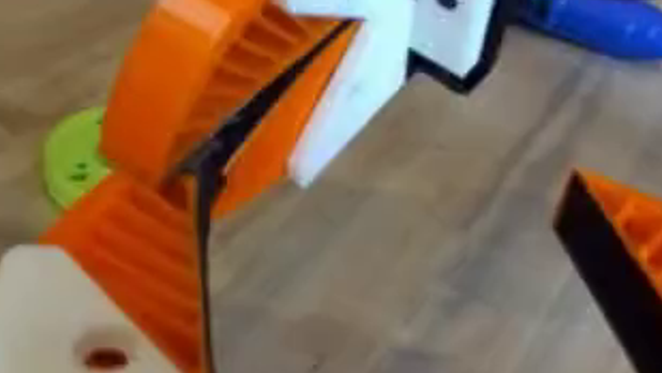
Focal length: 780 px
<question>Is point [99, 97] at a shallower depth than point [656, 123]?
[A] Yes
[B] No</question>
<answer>[A]</answer>
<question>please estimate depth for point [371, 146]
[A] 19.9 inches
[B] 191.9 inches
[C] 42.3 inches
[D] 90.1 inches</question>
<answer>[A]</answer>
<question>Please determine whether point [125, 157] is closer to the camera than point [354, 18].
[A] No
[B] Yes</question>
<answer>[B]</answer>
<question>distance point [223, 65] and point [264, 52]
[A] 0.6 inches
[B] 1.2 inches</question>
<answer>[A]</answer>
